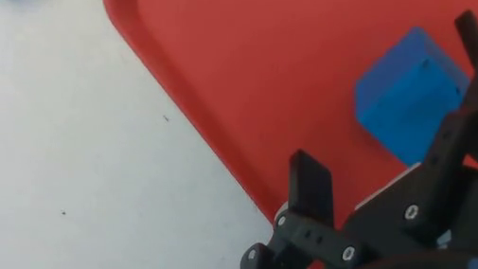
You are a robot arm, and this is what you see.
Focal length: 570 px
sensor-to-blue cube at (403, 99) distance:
11.4 inches
